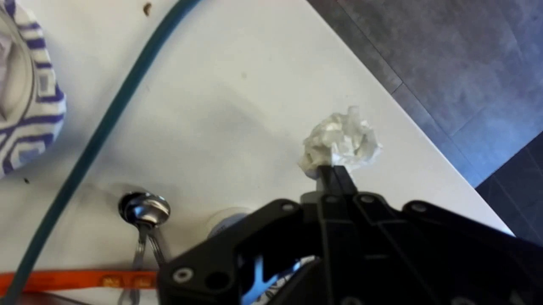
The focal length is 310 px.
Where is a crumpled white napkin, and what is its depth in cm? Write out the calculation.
Location: (344, 138)
Endpoints: (299, 164), (371, 128)
Size in the image = √((371 - 299)² + (164 - 128)²) = 80 px
Physical size ≈ 4.5 cm
Distance = focal length · physical size / size in the image = 310 · 4.5 / 80 = 17.4 cm
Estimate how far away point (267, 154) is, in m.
0.281
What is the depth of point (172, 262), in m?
0.091
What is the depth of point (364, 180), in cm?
32.7
